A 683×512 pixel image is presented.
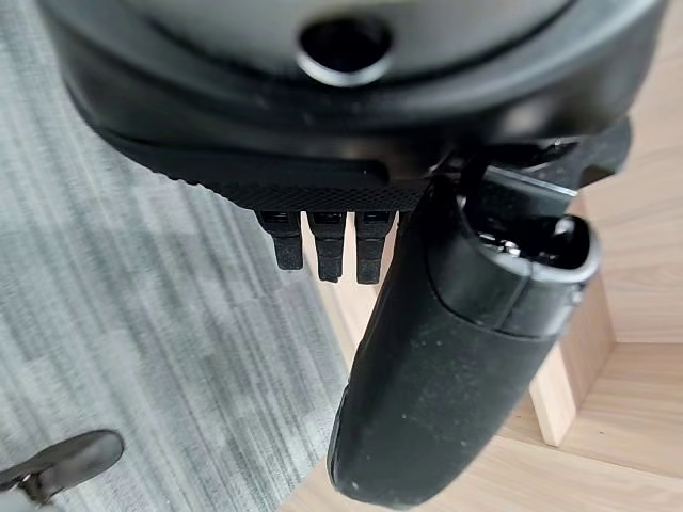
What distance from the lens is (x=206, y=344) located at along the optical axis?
0.607m

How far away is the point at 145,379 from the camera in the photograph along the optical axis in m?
0.544

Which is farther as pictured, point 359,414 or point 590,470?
point 590,470

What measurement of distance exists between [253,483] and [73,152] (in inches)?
26.34

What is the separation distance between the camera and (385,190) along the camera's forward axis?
0.079m

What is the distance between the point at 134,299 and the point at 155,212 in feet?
0.507

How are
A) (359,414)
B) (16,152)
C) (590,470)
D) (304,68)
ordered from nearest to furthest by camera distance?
(304,68), (359,414), (590,470), (16,152)

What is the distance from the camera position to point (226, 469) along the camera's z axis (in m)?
0.606

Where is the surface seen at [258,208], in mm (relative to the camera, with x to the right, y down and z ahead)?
(-31, -18, 100)

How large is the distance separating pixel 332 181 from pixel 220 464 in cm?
70.5

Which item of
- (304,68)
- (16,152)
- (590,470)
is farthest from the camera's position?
(16,152)

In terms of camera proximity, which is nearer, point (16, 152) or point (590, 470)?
point (590, 470)

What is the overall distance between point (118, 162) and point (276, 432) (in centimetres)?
58.7

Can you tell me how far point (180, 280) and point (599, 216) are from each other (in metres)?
0.752

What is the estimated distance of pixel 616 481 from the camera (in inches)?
14.11

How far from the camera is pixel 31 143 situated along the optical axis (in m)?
0.486

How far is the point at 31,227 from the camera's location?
478mm

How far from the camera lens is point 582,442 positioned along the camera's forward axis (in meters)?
0.417

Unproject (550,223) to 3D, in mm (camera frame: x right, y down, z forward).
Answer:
(33, -8, 56)

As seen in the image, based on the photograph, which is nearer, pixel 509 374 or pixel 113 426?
pixel 509 374

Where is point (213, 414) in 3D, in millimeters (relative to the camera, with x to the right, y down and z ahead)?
(-268, 273, 603)

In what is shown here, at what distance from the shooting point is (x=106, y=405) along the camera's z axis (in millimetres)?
510

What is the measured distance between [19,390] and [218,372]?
272mm
